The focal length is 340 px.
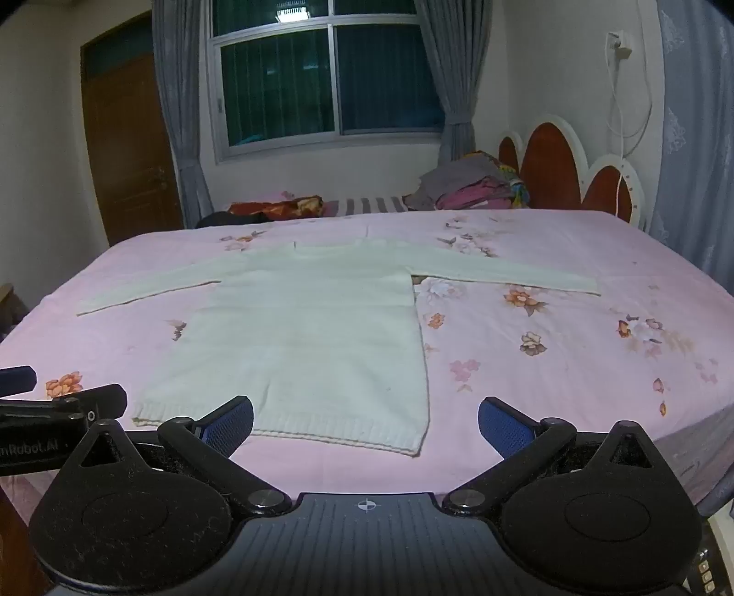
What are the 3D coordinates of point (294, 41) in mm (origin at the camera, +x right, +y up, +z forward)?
(-502, 1910, 1757)

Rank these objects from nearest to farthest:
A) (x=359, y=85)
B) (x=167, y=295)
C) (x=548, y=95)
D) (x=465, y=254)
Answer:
(x=167, y=295) < (x=465, y=254) < (x=548, y=95) < (x=359, y=85)

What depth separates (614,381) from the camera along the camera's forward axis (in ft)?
1.18

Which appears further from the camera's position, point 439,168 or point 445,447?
point 439,168

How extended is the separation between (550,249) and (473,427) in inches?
23.06

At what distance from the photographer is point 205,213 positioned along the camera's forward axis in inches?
86.32

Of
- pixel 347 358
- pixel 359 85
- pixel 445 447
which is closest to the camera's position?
pixel 445 447

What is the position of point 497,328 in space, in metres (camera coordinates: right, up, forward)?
(0.192, -0.017, 0.482)

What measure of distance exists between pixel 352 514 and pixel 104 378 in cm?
53.5

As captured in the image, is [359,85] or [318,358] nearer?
[318,358]

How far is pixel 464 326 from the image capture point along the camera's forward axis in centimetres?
49.3

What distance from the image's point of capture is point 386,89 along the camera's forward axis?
2.00m

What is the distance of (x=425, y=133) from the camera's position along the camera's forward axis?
7.007 feet

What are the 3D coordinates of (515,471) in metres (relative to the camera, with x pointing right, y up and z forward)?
(0.032, -0.034, 0.064)

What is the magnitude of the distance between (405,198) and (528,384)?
204.8 cm

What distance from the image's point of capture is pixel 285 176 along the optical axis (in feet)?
7.36

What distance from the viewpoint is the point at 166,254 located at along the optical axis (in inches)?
32.29

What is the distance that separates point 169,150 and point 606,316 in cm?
268.9

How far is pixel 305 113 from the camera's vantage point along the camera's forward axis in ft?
6.76

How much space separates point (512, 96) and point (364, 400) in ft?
7.96

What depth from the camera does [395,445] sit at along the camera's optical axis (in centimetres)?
32.1

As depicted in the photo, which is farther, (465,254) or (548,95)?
(548,95)

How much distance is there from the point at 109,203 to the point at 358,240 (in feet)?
8.58
